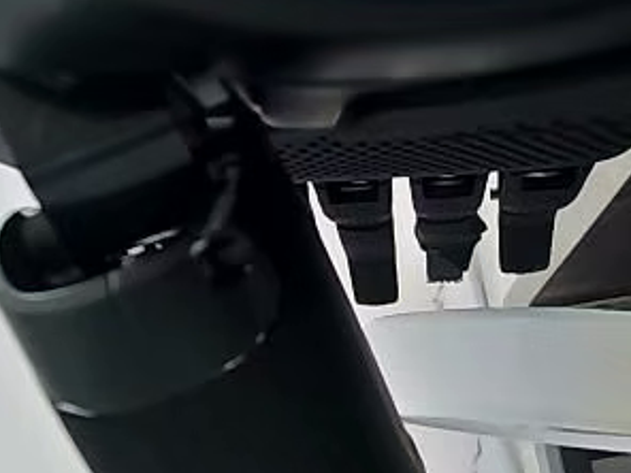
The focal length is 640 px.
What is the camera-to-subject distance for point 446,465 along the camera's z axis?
0.504 m

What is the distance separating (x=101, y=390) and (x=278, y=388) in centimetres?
1.7

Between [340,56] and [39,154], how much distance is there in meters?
0.029

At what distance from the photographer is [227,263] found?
61mm

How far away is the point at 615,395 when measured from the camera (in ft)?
0.493

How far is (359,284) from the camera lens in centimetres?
15.2

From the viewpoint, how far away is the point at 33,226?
6.7 cm

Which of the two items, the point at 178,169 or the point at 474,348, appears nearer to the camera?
the point at 178,169

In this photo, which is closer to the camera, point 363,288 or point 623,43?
point 623,43

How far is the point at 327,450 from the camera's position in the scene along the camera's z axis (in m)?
0.067

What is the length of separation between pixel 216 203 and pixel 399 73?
0.067ft

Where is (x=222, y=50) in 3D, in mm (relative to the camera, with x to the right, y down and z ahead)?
(-7, -15, 56)

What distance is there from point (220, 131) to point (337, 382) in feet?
0.092

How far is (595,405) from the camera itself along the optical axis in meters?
0.153

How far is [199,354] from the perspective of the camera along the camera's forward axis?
6.1cm

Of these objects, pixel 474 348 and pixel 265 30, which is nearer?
pixel 265 30

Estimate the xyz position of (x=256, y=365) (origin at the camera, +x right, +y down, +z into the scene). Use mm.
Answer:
(-6, 13, 63)

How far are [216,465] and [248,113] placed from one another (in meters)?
0.035

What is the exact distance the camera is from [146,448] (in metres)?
0.064

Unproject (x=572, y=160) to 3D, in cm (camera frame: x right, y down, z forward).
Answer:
(3.1, -0.9, 7.8)
